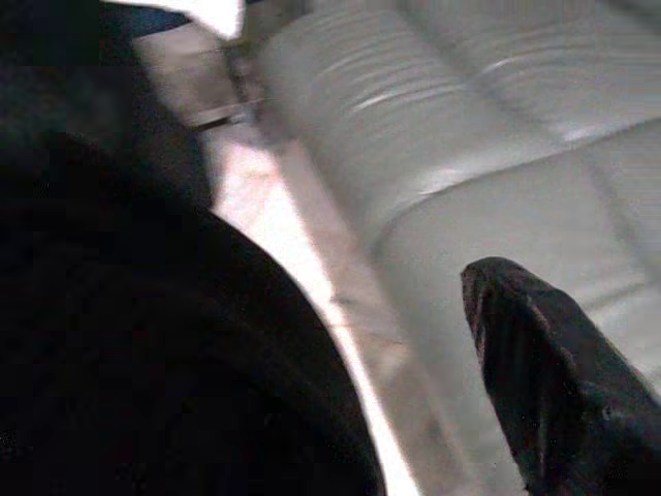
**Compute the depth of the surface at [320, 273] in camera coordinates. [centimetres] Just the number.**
88.8

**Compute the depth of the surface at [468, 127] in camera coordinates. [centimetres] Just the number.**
50.3

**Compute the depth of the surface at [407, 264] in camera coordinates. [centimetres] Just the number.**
43.1

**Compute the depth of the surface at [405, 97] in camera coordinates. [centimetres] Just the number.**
53.0

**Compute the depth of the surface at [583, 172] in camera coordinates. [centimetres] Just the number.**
47.5

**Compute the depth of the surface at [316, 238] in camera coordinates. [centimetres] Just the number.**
93.3

